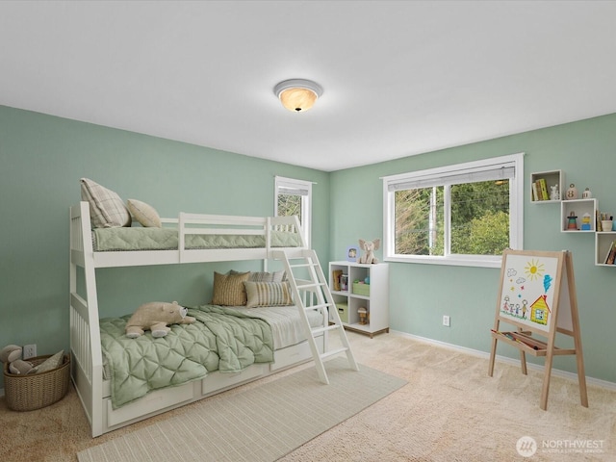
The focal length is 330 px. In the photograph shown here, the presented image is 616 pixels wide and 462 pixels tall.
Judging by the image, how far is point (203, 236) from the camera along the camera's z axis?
2.88 metres

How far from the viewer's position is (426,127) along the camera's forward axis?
10.6 ft

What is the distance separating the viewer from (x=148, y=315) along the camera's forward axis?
2682mm

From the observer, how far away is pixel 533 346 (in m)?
2.68

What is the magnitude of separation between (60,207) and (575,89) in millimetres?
4267

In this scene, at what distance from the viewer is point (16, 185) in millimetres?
2750

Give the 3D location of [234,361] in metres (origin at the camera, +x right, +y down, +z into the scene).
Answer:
(-0.60, 1.06, 2.69)

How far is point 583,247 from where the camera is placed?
3.00 metres

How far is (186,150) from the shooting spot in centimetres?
374

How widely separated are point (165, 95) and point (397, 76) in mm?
1721

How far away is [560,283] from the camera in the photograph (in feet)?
8.48

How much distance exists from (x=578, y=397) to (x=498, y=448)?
1205 mm

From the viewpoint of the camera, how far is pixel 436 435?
7.12 feet

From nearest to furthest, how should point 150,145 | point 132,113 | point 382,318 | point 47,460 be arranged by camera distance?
point 47,460
point 132,113
point 150,145
point 382,318

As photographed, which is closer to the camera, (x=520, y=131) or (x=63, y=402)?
(x=63, y=402)

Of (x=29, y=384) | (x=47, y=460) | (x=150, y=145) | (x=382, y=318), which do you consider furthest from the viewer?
(x=382, y=318)

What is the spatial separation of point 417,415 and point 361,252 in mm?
2634

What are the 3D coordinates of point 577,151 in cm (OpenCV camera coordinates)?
(250, -73, 304)

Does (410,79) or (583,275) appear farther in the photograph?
(583,275)

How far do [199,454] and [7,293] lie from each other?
2129 millimetres

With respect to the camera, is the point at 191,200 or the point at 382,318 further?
the point at 382,318

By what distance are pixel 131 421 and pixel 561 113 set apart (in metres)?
4.19

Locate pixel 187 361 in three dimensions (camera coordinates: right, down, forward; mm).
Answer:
(-902, 973, 2459)
